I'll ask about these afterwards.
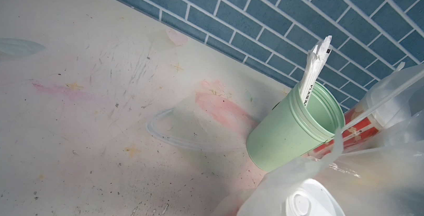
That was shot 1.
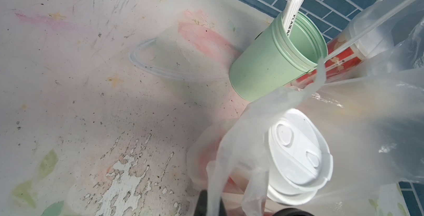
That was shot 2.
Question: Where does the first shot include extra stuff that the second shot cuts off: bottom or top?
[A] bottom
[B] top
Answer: B

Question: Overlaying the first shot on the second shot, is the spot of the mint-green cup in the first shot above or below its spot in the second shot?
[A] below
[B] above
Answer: A

